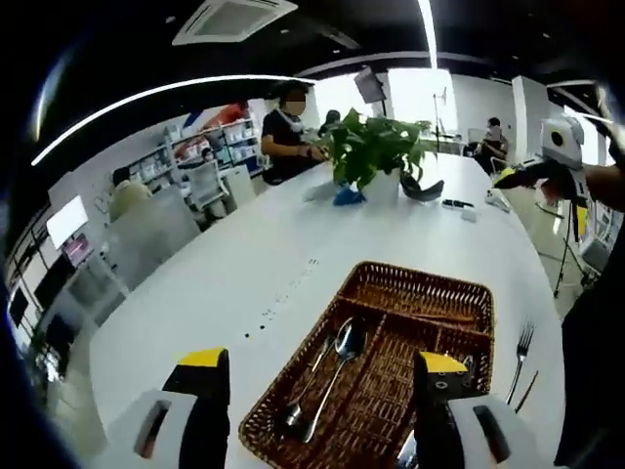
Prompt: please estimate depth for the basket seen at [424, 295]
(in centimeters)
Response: about 33.6 centimeters

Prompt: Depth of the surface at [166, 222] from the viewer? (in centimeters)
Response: about 75.7 centimeters

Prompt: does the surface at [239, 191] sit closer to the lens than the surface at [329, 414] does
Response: nope

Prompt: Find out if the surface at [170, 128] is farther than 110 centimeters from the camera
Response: yep

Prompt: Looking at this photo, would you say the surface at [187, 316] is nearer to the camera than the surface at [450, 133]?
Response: yep

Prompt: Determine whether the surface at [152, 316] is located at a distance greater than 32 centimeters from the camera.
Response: yep

